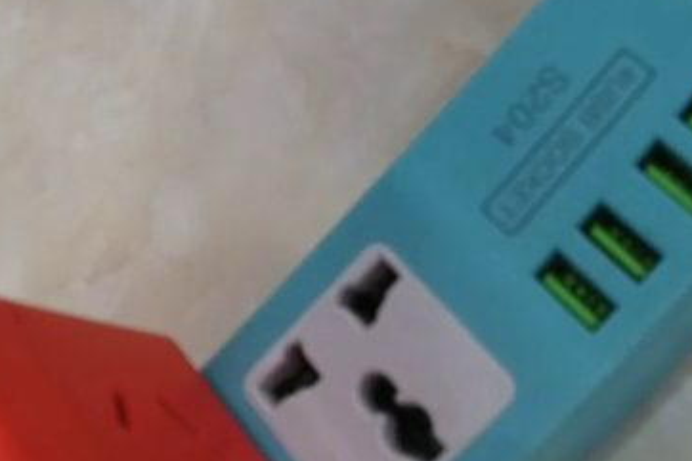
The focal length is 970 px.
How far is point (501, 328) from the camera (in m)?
0.137
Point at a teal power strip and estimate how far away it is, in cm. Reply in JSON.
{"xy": [627, 165], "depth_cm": 13.6}
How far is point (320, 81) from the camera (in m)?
0.208
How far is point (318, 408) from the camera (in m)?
0.147
